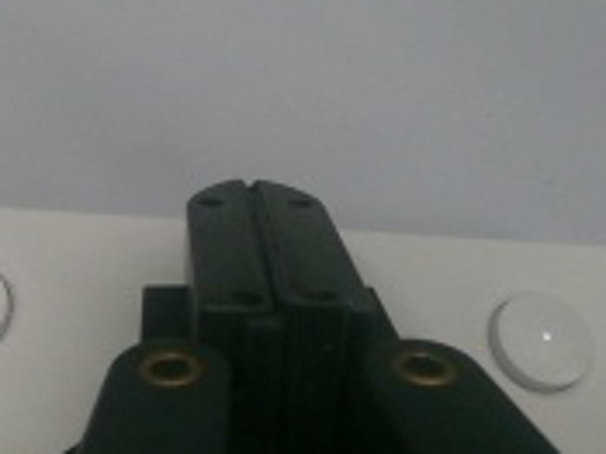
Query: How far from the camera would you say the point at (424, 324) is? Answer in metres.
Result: 0.117 metres
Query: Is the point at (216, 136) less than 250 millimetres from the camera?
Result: yes
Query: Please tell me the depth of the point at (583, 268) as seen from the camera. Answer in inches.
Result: 5.0 inches
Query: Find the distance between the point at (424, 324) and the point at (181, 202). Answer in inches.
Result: 2.2 inches
